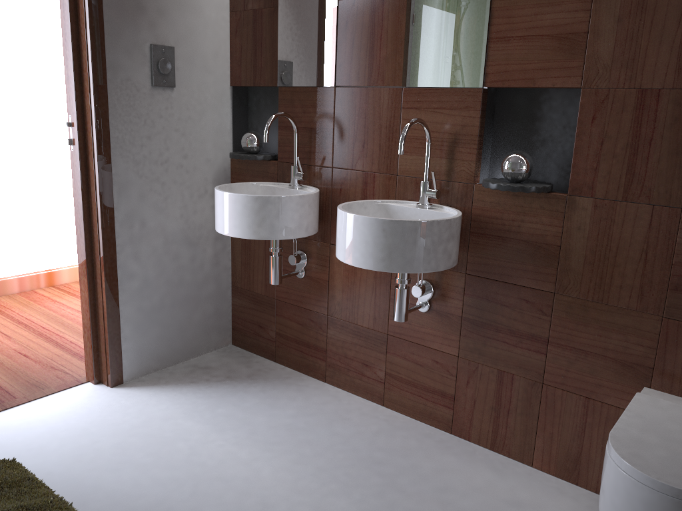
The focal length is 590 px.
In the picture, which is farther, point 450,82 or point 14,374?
point 14,374

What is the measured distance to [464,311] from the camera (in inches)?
83.5

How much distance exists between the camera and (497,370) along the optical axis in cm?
208

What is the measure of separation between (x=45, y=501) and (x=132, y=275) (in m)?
1.53

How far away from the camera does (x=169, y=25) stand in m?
2.42

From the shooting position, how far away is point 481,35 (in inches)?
75.3

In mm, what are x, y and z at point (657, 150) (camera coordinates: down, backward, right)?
(-293, -1649, 884)

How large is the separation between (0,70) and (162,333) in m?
1.96

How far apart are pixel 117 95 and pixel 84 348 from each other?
109 cm

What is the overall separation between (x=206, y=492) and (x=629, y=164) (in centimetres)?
161

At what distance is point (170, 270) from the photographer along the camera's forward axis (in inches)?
104

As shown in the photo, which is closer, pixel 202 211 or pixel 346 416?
pixel 346 416

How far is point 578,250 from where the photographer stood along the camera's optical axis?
6.01 ft

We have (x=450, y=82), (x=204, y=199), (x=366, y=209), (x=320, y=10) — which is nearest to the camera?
(x=450, y=82)

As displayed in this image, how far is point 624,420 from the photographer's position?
59.5 inches

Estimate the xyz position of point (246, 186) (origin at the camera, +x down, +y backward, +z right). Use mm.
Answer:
(-294, -2519, -402)

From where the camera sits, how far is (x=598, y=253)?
1.79 m

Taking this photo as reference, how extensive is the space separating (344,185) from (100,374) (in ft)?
4.36

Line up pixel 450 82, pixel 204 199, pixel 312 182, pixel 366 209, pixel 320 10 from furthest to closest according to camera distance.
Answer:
pixel 204 199, pixel 312 182, pixel 320 10, pixel 366 209, pixel 450 82

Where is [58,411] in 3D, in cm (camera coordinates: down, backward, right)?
(61, -230, -110)

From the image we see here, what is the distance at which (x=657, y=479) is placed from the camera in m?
1.27

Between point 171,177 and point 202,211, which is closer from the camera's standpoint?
point 171,177

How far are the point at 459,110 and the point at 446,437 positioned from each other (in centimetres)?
120
